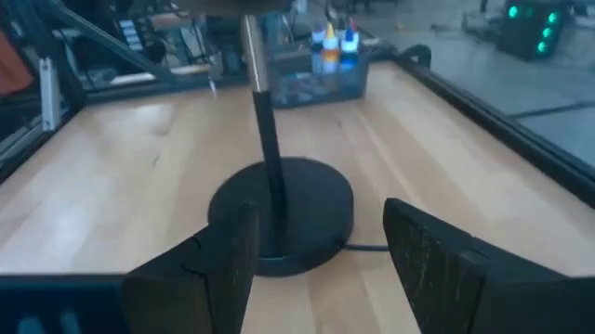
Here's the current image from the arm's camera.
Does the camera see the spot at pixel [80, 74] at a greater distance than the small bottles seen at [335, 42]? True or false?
true

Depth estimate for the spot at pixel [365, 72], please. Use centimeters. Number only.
53.7

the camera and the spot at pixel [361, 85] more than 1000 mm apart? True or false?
false

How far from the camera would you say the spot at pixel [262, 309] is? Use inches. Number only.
9.8

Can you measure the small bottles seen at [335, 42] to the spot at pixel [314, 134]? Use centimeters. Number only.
17.7

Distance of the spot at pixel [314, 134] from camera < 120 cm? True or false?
true

